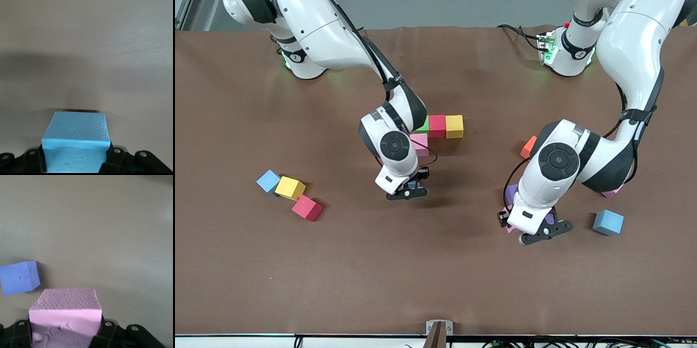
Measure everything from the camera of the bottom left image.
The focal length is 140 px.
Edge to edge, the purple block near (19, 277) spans 8.1 cm.
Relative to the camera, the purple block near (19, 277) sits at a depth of 27.7 cm.
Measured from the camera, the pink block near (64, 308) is 11.2 cm away.
